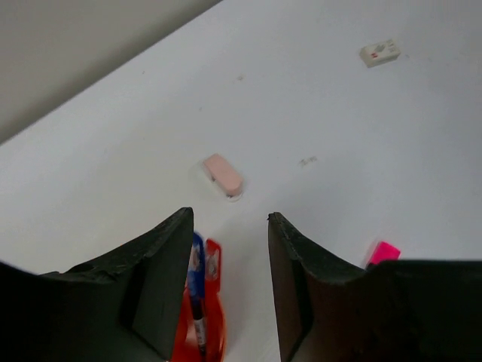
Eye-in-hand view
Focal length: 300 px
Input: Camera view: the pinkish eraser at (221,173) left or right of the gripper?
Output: left
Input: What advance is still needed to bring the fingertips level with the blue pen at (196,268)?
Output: 2.1 cm
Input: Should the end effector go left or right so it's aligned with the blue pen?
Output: left
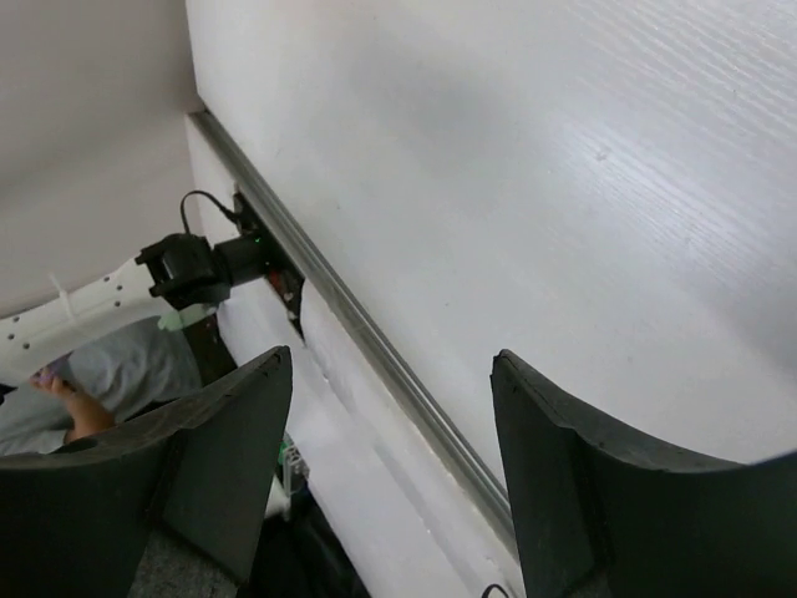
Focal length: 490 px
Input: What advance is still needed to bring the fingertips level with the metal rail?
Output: 17.2 cm
